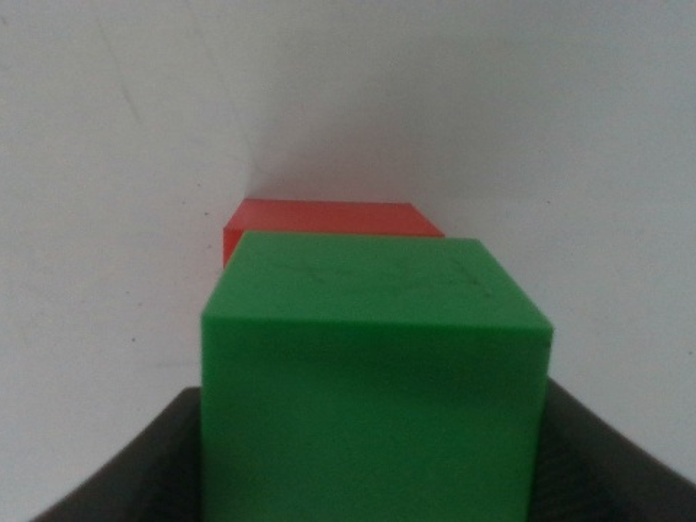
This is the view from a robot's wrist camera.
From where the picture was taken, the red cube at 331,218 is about 176 mm away.
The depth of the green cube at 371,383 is 96 mm.
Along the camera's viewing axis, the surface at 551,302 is 202 mm out.
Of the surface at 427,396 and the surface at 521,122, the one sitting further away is the surface at 521,122.
